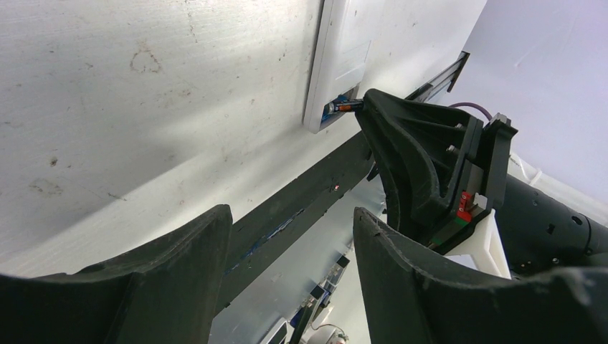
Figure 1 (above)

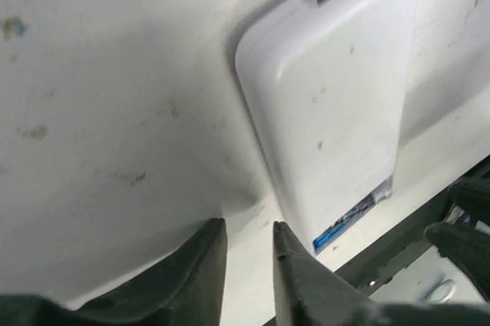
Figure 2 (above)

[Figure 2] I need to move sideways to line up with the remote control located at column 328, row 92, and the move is 2.2 cm to the right.
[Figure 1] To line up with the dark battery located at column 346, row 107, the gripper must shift right.
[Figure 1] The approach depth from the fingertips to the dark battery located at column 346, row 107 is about 11.6 cm.
